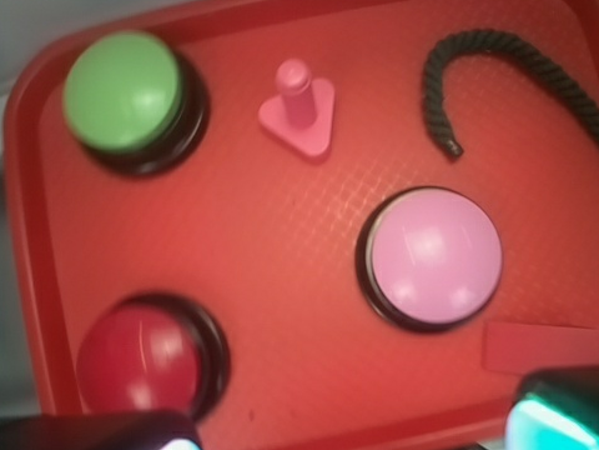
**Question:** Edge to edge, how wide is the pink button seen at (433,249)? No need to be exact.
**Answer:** Around 8 centimeters.

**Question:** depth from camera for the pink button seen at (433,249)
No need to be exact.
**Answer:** Around 23 centimeters.

